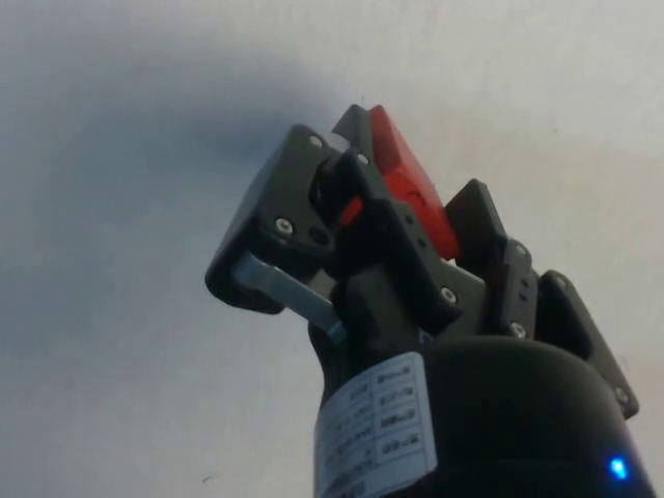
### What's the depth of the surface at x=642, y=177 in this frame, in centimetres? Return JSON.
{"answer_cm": 37.7}

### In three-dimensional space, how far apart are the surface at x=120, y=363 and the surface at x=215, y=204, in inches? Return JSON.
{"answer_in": 5.5}

